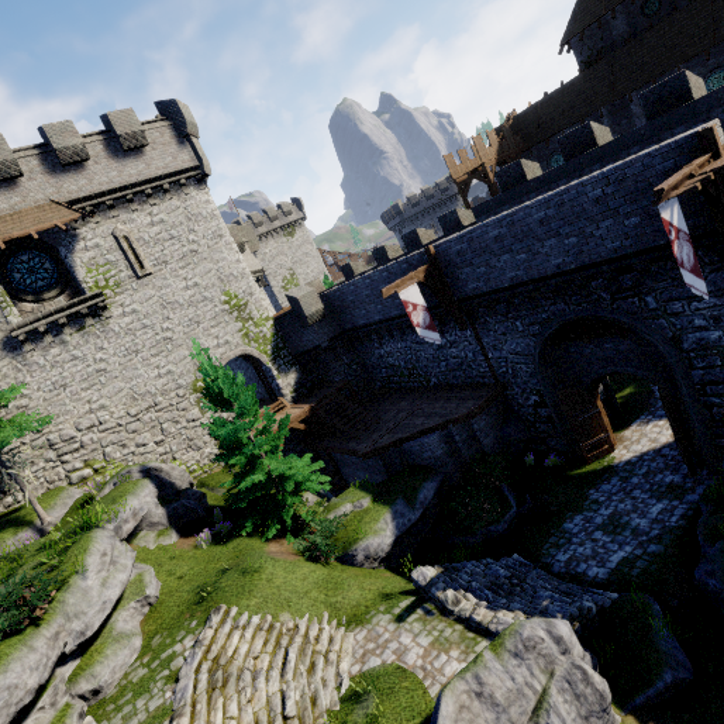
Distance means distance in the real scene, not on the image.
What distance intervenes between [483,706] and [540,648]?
1636 millimetres

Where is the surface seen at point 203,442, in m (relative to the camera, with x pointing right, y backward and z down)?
(-8.30, -23.07, 4.19)

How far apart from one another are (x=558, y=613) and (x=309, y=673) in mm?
6318

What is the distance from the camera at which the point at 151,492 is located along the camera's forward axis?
17133mm

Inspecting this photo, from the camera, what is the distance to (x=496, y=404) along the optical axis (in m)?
21.3

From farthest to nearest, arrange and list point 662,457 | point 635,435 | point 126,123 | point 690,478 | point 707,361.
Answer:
point 126,123, point 635,435, point 662,457, point 690,478, point 707,361

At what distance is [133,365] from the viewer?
21959mm

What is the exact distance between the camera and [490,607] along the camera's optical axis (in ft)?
38.3

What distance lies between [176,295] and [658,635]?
912 inches

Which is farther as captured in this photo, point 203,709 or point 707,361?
point 707,361

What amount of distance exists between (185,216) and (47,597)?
62.8 ft

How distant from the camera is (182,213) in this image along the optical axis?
943 inches

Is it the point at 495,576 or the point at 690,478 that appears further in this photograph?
the point at 690,478

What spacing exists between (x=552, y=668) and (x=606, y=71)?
39.9 meters

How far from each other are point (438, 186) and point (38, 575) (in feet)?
233

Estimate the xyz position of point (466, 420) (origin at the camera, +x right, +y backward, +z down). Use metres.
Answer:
(4.49, -19.86, 2.50)

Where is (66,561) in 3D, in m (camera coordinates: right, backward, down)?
(-8.72, -12.86, 5.86)

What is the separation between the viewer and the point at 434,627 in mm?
11716

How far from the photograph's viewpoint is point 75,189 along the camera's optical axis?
2076 cm

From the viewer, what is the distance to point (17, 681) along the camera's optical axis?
9674 mm

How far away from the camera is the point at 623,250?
14.4m

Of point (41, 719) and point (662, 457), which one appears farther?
point (662, 457)

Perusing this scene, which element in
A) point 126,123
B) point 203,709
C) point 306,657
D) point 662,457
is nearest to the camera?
point 203,709
